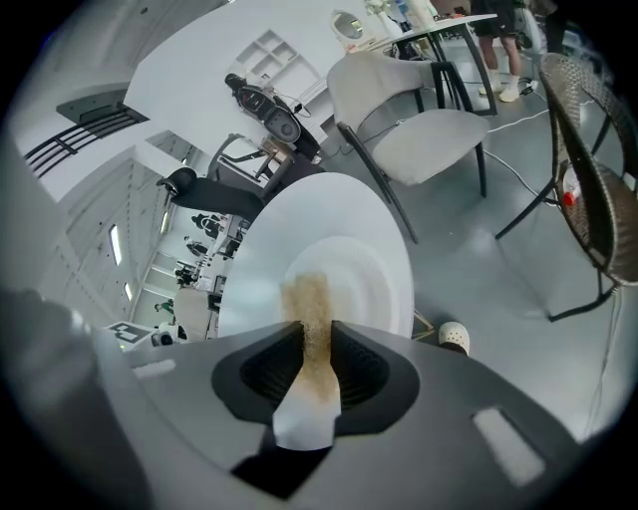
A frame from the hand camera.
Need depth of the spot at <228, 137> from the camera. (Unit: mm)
About 1329mm.

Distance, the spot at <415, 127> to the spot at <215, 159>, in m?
roughly 1.839m

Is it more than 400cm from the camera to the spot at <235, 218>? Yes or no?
no

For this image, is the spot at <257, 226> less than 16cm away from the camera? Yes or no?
no

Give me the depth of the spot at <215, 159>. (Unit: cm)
It's about 132.4cm away.

